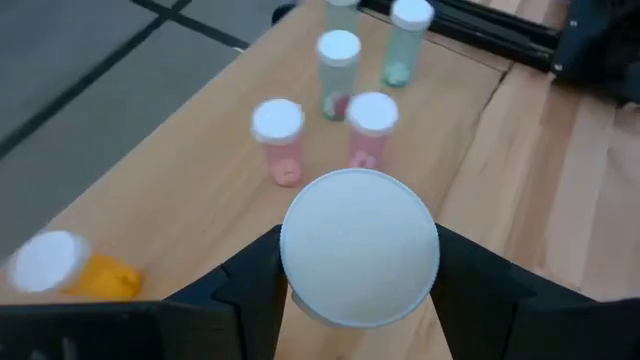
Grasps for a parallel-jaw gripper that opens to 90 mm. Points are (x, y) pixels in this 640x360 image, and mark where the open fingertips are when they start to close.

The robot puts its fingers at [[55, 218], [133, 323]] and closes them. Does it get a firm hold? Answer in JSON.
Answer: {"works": true}

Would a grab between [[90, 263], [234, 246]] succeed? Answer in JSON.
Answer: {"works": false, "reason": "finger_hits_object"}

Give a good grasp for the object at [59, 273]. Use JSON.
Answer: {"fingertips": [[55, 323], [113, 229]]}

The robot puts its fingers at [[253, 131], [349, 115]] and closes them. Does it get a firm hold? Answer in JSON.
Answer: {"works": false, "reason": "blocked"}

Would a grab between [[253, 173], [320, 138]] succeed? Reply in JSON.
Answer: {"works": true}

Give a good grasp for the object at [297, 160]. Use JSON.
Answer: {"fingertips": [[244, 155], [322, 141]]}

